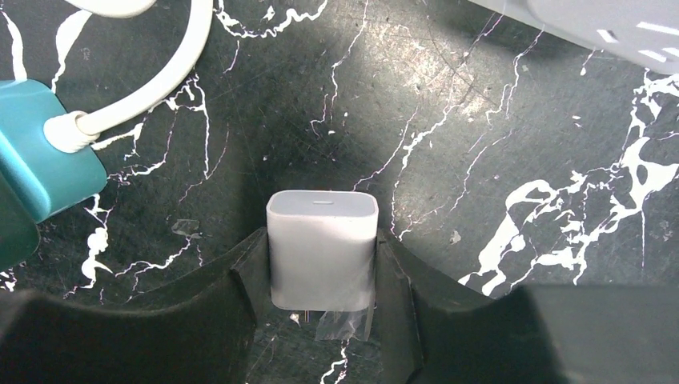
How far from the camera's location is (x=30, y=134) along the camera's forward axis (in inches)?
4.65

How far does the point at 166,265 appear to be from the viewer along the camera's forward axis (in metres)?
0.161

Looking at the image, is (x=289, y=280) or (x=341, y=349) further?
(x=341, y=349)

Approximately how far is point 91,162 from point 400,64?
0.129 metres

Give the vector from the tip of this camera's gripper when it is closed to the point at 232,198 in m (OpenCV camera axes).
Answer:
(-0.039, -0.017, 0.001)

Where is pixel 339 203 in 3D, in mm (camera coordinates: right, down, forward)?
(0, 3, 133)

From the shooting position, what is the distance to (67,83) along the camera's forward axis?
0.132 metres

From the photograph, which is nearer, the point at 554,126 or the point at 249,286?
the point at 249,286

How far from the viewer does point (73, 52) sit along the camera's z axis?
128 mm

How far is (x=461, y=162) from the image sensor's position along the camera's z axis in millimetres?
147

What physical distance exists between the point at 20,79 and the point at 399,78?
14.3 centimetres

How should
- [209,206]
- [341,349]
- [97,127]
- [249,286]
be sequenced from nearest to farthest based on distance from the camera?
[249,286], [97,127], [209,206], [341,349]

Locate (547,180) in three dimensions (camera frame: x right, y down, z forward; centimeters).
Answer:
(9.0, -0.7, 15.0)

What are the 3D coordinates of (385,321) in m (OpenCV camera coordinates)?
(0.014, 0.038, 0.105)

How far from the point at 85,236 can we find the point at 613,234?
243 millimetres

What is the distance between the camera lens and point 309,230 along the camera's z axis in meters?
0.127

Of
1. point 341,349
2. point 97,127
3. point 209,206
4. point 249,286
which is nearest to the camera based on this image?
point 249,286

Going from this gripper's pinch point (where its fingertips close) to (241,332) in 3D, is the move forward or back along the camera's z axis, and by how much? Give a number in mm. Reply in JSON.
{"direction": "back", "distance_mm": 50}

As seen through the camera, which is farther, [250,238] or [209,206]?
[209,206]

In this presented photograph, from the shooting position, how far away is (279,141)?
0.142 m

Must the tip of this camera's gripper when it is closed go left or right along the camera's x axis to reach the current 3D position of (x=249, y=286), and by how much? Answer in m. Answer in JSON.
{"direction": "left", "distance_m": 0.020}

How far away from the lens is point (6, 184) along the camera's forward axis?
0.352 ft

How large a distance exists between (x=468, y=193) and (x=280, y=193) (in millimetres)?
81

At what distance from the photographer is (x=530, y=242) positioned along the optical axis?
0.161 meters

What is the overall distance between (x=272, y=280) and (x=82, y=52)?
0.112 m

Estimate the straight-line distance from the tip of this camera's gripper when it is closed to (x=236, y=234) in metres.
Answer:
0.039

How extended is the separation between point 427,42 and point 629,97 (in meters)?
0.087
